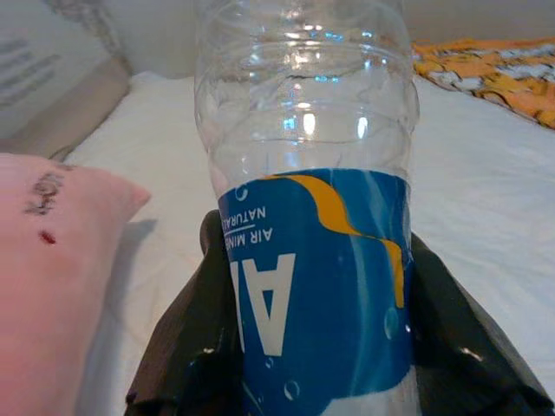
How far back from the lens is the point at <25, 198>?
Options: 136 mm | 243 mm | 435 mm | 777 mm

243 mm

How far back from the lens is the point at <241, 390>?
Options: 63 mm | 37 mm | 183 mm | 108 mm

63 mm

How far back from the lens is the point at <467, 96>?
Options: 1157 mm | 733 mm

733 mm

